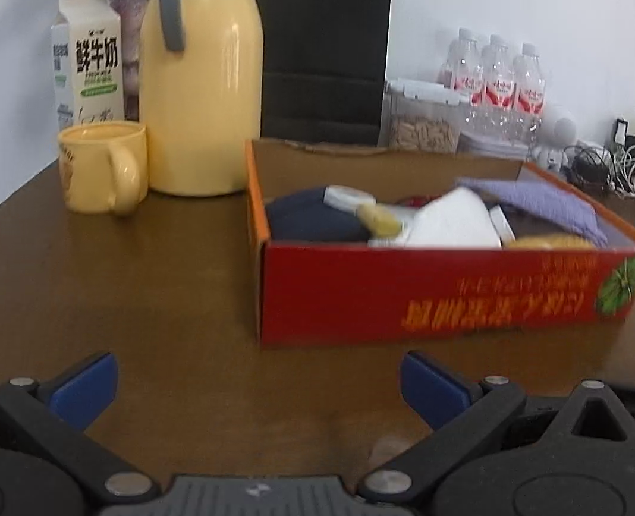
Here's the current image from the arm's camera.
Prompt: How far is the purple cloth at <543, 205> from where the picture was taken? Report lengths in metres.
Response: 0.32 metres

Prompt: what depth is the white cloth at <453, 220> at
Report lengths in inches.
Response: 12 inches

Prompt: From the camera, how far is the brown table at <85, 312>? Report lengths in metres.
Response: 0.27 metres

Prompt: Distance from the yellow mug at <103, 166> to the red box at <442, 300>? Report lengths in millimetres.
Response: 320 millimetres

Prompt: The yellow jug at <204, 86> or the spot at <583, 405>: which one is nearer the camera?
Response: The spot at <583, 405>

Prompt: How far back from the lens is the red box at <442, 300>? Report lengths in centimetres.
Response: 26 centimetres

